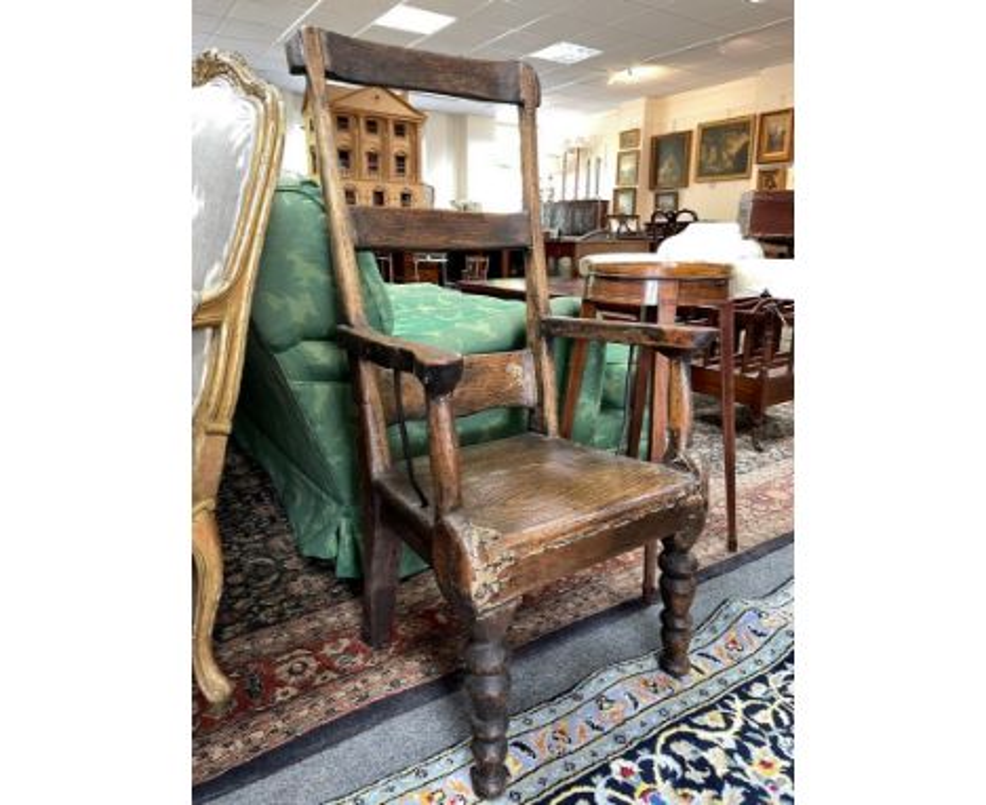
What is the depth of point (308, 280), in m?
1.25
